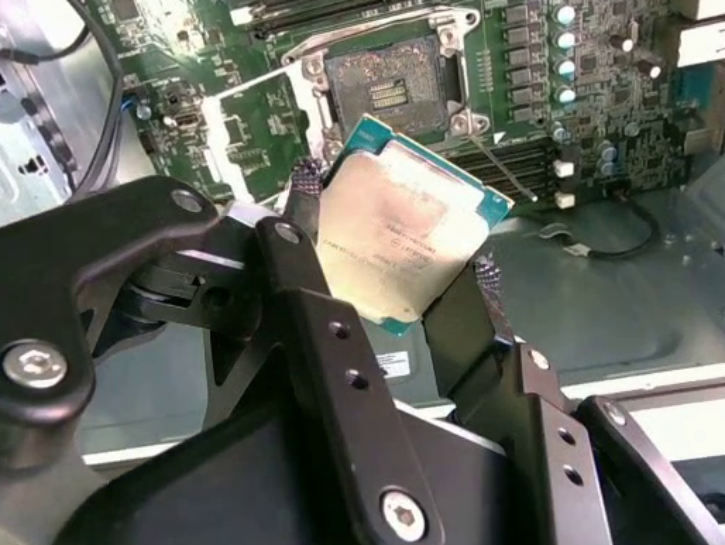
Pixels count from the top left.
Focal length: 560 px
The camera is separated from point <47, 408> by 2 inches.
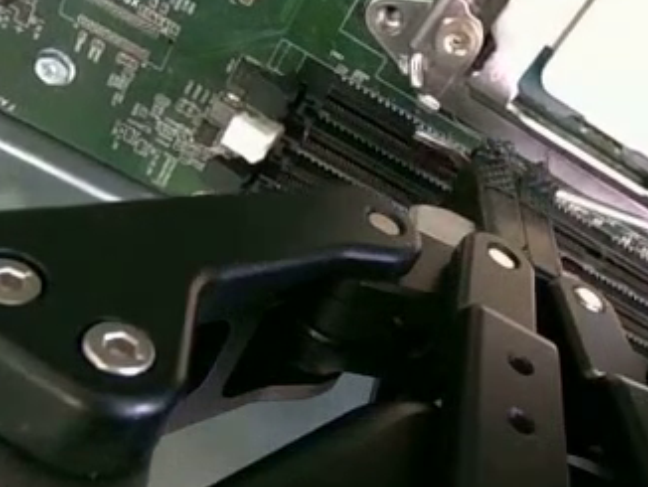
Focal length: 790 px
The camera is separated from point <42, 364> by 3 inches.
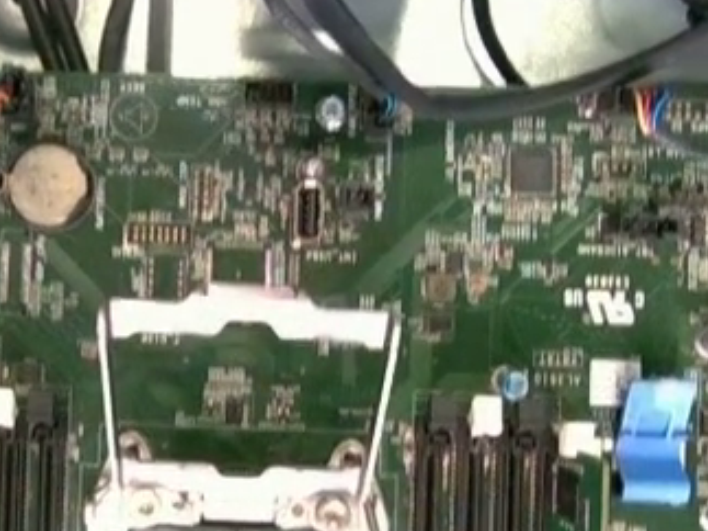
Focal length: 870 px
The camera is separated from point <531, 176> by 9 inches.
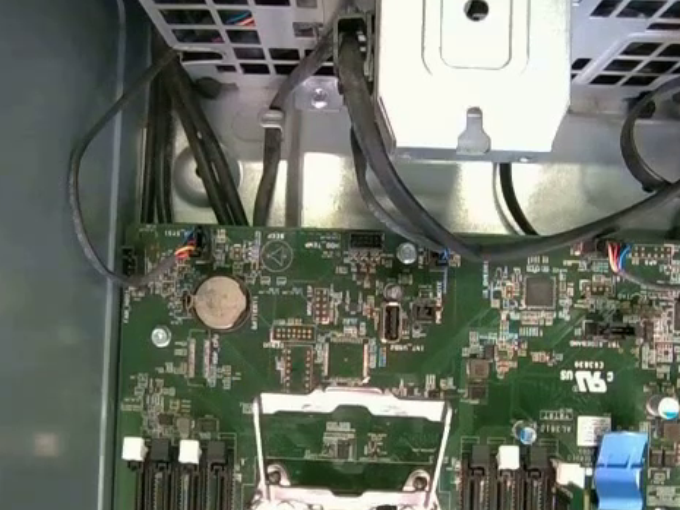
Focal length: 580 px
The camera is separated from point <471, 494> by 8 inches.
